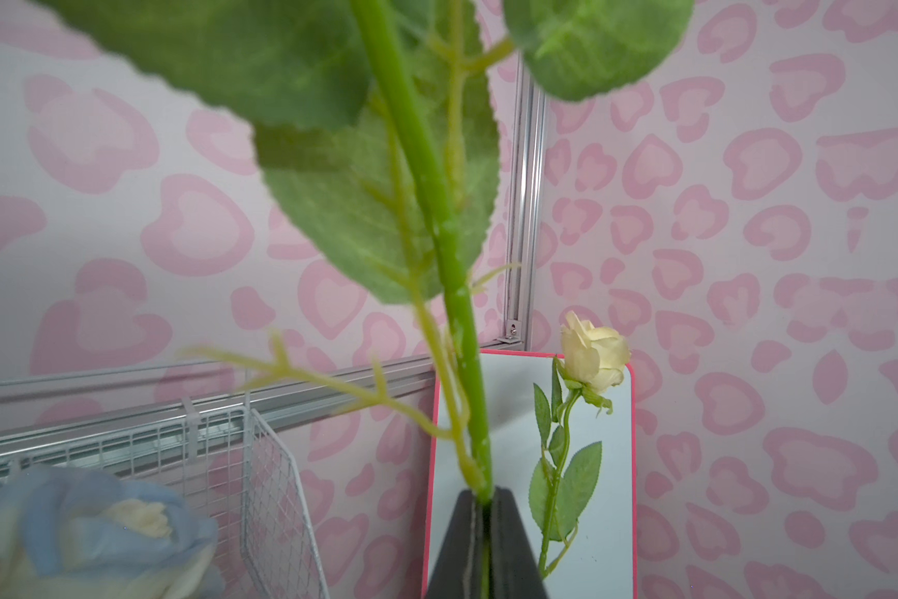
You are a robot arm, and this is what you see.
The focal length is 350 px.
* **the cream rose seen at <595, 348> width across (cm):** 5.6
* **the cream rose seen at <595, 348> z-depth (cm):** 28.8
